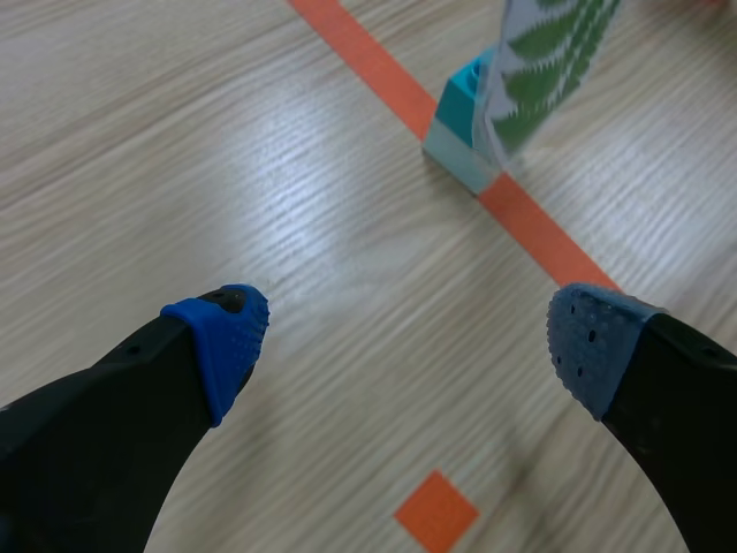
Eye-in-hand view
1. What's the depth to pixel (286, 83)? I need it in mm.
194 millimeters
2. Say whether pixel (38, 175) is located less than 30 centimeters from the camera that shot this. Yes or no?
Yes
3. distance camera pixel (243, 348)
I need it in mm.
111 millimeters
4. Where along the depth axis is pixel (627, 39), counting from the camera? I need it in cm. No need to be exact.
23 centimeters
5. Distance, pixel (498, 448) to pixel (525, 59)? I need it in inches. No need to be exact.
5 inches
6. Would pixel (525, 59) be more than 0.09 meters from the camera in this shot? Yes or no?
Yes
